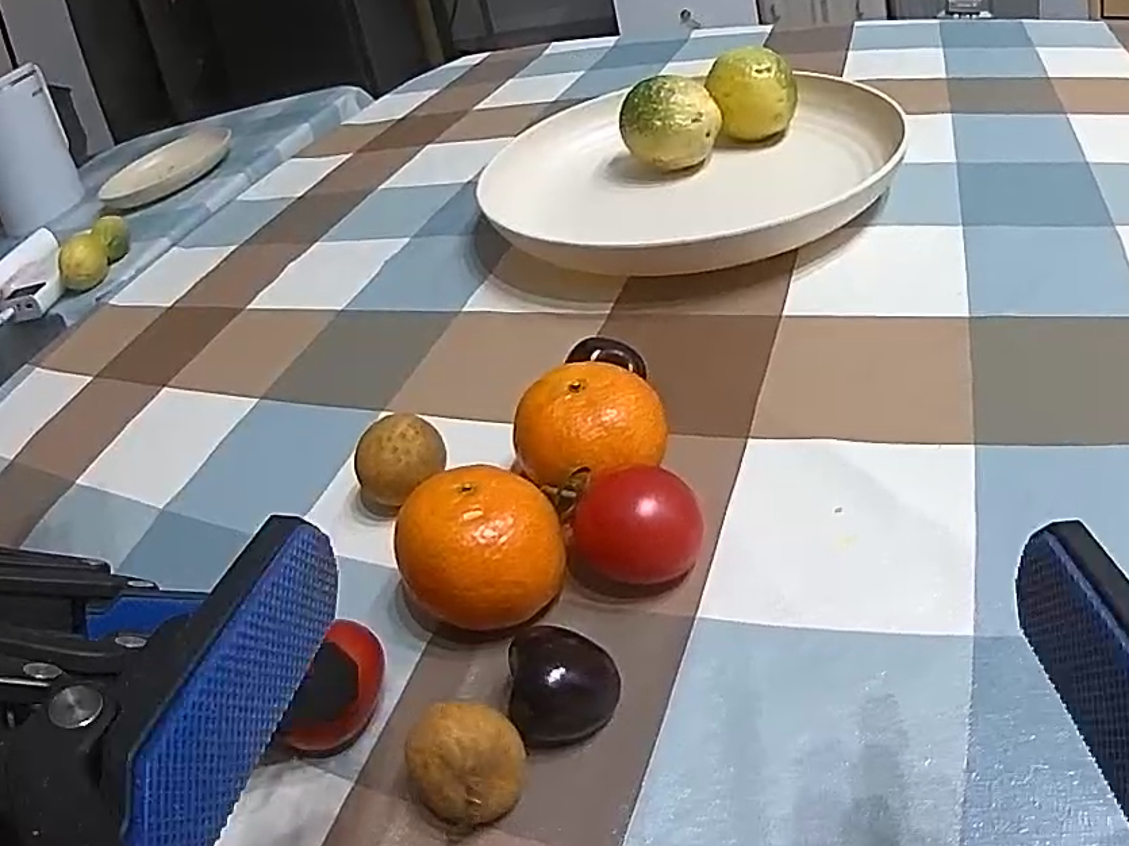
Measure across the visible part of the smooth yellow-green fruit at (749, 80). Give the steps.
Physical span: about 4.9 cm
Opposite edges: (739, 47), (769, 140)
Apparent span = sqrt((769 - 739)^2 + (140 - 47)^2) = 98 px
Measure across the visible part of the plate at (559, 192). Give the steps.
Physical span: about 19.1 cm
Opposite edges: (477, 200), (902, 157)
Apparent span = sqrt((902 - 477)^2 + (200 - 157)^2) = 427 px
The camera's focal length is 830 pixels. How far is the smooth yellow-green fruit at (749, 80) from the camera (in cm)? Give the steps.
Depth = focal length * physical span / apparent span = 830 * 4.9 / 98 = 41.5 cm
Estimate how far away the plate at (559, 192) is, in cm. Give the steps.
Depth = focal length * physical span / apparent span = 830 * 19.1 / 427 = 37.1 cm
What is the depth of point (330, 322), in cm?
34.2
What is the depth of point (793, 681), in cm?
16.9
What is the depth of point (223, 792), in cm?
7.0
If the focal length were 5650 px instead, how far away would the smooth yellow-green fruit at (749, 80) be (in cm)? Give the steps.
Depth = focal length * physical span / apparent span = 5650 * 4.9 / 98 = 282.5 cm
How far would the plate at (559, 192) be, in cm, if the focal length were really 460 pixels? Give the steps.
Depth = focal length * physical span / apparent span = 460 * 19.1 / 427 = 20.6 cm
